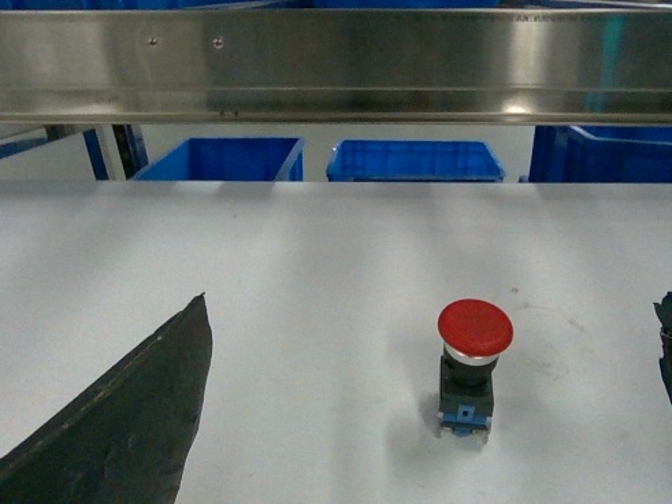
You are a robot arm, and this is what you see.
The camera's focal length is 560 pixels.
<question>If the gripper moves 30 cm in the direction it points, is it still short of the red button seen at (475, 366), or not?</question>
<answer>no</answer>
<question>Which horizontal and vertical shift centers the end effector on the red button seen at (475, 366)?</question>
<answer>right 4.0 cm; down 14.3 cm</answer>
